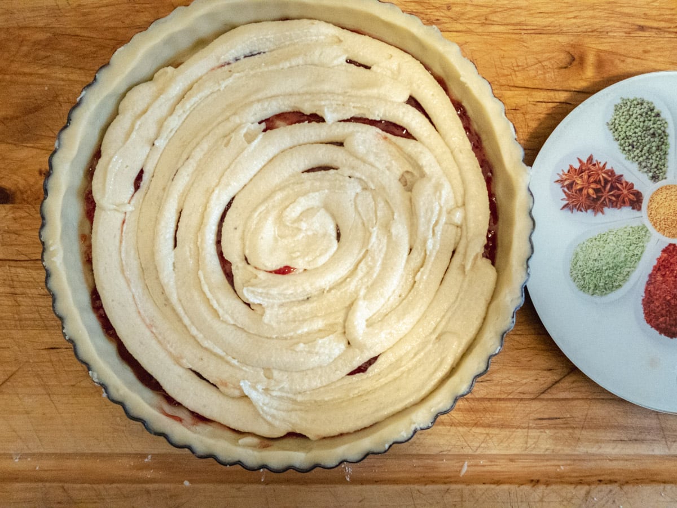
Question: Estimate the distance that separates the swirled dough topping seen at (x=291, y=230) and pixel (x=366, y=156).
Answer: approx 6.1 centimeters

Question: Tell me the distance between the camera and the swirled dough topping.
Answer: Approximately 43.1 centimeters.

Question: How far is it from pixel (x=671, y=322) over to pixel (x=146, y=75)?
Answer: roughly 34.9 centimeters

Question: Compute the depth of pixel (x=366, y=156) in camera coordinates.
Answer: 42.3 centimeters or so.

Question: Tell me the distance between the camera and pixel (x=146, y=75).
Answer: About 43.0 centimeters from the camera.

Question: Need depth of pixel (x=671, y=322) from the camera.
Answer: About 45.0 centimeters.

